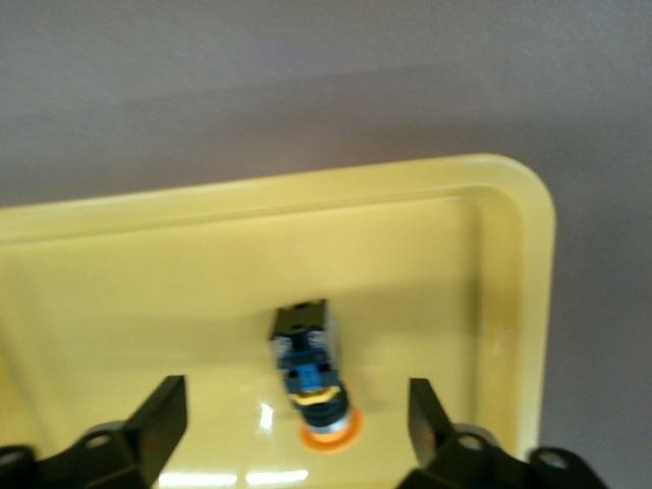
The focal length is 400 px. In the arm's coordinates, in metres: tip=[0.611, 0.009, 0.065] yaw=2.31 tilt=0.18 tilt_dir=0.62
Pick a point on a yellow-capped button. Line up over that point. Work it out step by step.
Yellow-capped button: at (311, 377)
Spot straight below the gripper: (307, 350)
Error right in the image ≈ 0.002 m
Error up in the image ≈ -0.015 m
Image right, in the arm's axes = (cos(yaw), sin(yaw)) = (cos(2.31), sin(2.31)) = (-0.674, 0.739)
Image up, in the arm's axes = (-sin(yaw), cos(yaw)) = (-0.739, -0.674)
Move = error right × image right + error up × image up = 0.002 × (-0.674, 0.739) + (-0.015) × (-0.739, -0.674) = (0.010, 0.012) m
Target = tip + move = (0.611, 0.009) + (0.010, 0.012) = (0.621, 0.021) m
Length of the move = √(0.010² + 0.012²) = 0.016 m
Lined up before the move (within 0.02 m)? 0.016 < 0.02, so yes
